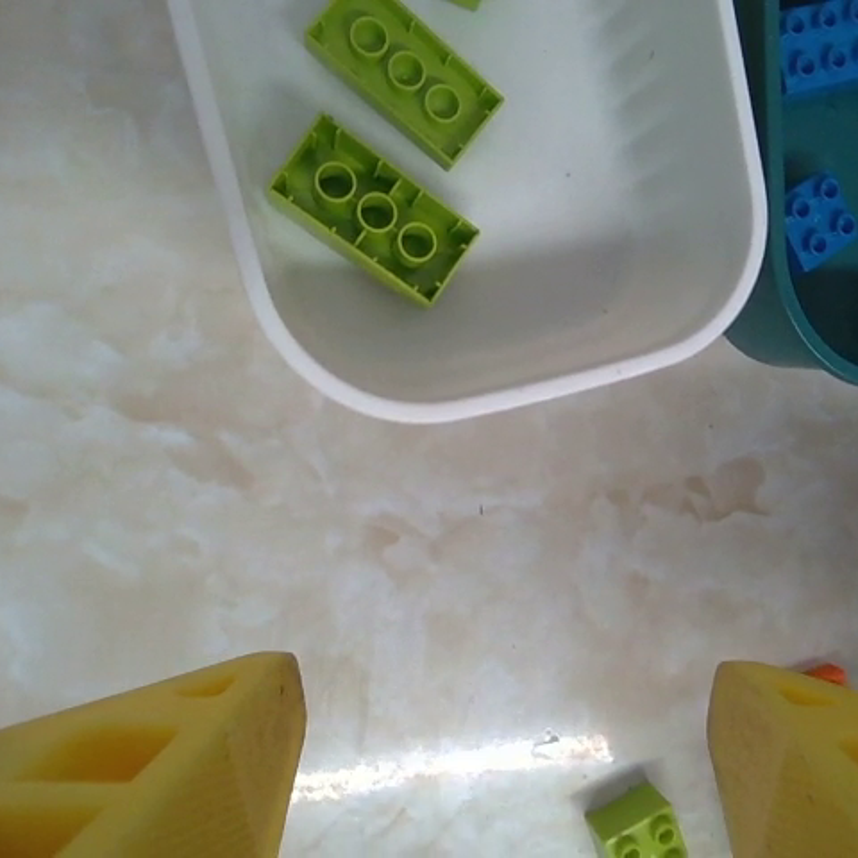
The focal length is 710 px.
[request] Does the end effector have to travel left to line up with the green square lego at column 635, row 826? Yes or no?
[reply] no
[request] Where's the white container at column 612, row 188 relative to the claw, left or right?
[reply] right
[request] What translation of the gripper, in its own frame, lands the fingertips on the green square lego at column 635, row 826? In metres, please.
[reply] 0.051 right; 0.189 down; 0.111 forward
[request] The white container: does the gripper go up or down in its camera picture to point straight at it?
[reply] up
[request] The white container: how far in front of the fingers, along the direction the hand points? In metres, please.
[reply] 0.222
